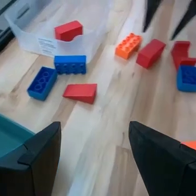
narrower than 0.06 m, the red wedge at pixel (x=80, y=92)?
Yes
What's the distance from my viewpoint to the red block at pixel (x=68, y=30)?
Around 0.39 m
